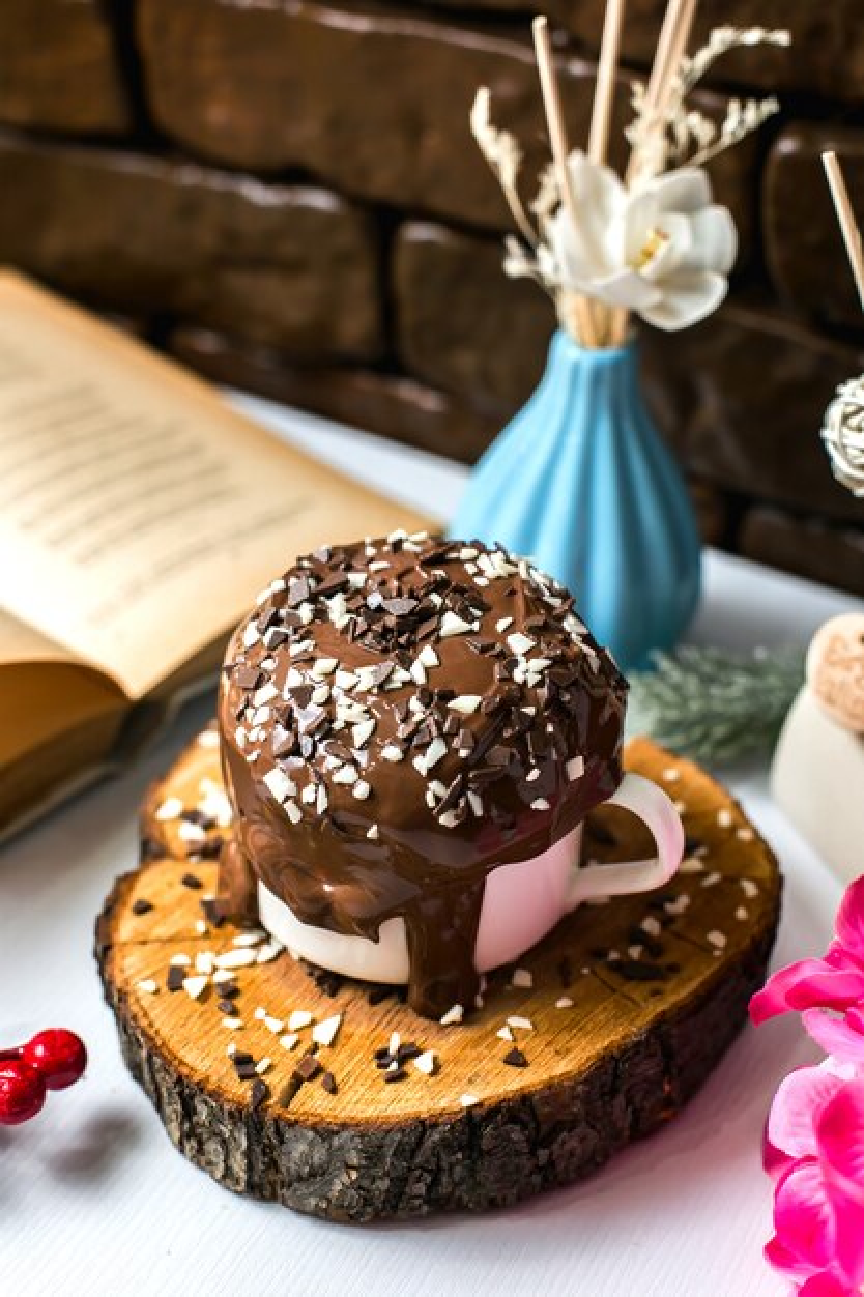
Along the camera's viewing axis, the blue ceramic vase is 75.3 centimetres out.
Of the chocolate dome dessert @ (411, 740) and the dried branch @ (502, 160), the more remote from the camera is the dried branch.
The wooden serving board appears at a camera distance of 61.8 centimetres.
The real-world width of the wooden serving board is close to 16.7 centimetres.
